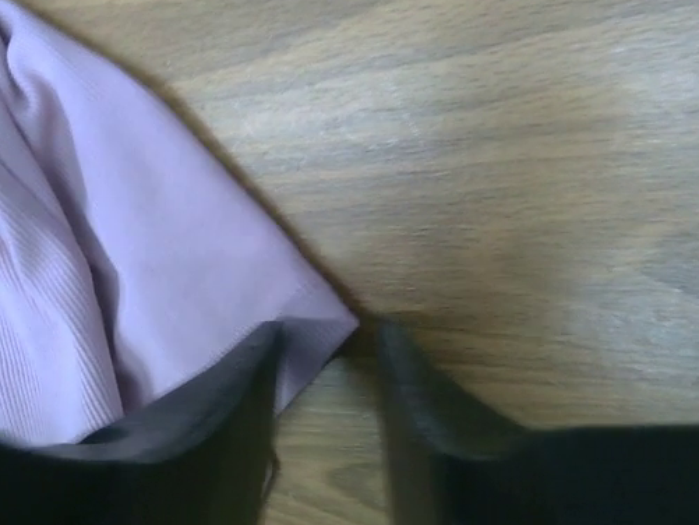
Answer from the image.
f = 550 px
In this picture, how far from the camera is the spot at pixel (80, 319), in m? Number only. 0.157
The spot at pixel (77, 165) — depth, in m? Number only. 0.158
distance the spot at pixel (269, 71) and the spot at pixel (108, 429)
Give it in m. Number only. 0.102
